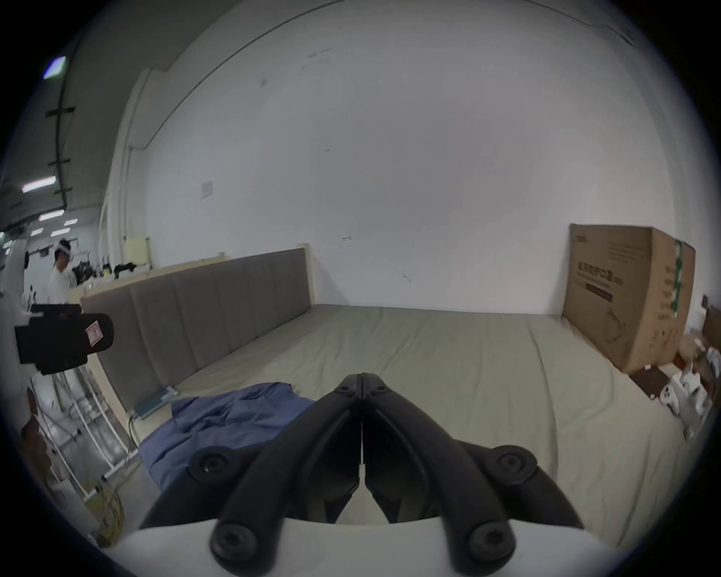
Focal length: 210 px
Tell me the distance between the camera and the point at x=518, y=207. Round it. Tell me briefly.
I'd say 82 cm.
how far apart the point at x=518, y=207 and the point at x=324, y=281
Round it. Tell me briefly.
It comes to 116 cm.
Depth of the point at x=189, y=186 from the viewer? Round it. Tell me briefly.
157 cm or so.
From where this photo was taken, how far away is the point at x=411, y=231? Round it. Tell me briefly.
104 cm.
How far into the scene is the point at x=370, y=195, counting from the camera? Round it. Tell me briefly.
107 cm from the camera.
